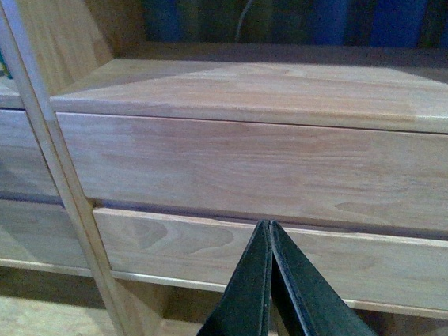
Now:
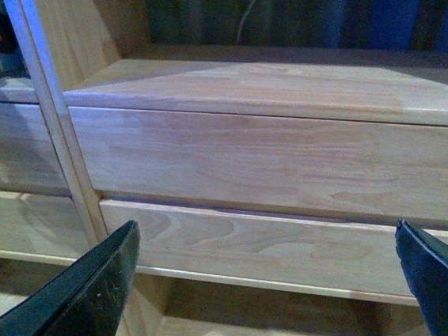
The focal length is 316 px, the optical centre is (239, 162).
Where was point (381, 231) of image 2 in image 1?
[388, 241]
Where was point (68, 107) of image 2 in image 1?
[56, 113]
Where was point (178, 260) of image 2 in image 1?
[176, 269]
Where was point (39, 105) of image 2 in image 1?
[25, 111]
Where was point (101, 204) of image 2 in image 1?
[94, 212]
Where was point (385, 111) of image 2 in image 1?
[395, 118]
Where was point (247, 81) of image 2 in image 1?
[246, 83]
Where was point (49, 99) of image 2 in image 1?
[36, 104]
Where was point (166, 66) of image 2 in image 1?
[161, 67]
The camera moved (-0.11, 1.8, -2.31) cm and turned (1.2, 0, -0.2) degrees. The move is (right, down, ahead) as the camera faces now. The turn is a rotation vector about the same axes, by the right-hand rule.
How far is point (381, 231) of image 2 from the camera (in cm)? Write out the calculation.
Same point in image 1: (388, 241)
Lens distortion: small
Corrected for the turn = (388, 241) rotated by (-1.2, 0, 0.2) degrees = (389, 249)
Shift in y = 249 - 231 = 18 px
Pixels from centre = 249 - 162 = 87 px
Depth = (focal length * move down - pixels from centre * move ahead) / shift = (316 * 1.8 - 87 * (-2.31)) / 18 = (568.8 - (-200.97)) / 18 = 769.77 / 18 = 42.8 cm
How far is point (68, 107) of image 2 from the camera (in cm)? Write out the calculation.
Same point in image 1: (56, 113)
Lens distortion: small
Corrected for the turn = (56, 113) rotated by (-1.2, 0, 0.2) degrees = (57, 119)
Shift in y = 119 - 107 = 12 px
Pixels from centre = 119 - 162 = -43 px
Depth = (focal length * move down - pixels from centre * move ahead) / shift = (316 * 1.8 - (-43) * (-2.31)) / 12 = (568.8 - 99.33) / 12 = 469.47 / 12 = 39.1 cm
